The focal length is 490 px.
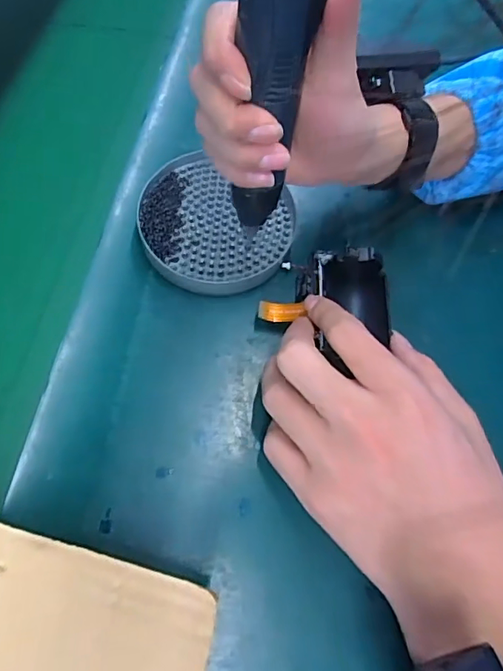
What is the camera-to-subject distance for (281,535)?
29.7 cm

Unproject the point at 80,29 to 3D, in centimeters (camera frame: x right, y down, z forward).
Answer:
(-18.0, -31.9, 44.6)

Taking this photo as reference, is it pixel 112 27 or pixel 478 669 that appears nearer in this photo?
pixel 478 669

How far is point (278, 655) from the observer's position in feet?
0.922

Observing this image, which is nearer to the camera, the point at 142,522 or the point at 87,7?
the point at 142,522

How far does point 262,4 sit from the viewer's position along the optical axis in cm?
17.5

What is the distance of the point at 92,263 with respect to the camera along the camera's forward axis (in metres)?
0.344

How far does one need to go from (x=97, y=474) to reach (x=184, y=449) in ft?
0.163

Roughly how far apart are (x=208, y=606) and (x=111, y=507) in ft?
0.278

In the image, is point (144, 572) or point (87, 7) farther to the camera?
point (87, 7)

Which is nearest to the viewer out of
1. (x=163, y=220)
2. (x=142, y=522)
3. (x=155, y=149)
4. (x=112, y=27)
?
(x=142, y=522)

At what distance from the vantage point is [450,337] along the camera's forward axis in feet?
1.155

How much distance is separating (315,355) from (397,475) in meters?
0.063

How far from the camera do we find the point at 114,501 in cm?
29.5

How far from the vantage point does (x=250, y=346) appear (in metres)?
0.332

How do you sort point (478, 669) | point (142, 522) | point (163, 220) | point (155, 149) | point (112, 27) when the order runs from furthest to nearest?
point (112, 27) → point (155, 149) → point (163, 220) → point (142, 522) → point (478, 669)

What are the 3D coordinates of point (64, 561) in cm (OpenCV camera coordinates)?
(-8.1, 9.2, 24.0)

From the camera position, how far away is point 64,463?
0.975ft

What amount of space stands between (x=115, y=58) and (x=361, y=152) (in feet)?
1.018

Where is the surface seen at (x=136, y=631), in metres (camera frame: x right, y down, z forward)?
(-0.047, 0.113, 0.231)

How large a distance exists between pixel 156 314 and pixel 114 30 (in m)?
0.331

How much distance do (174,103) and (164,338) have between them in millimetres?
220

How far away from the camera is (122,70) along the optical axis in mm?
421
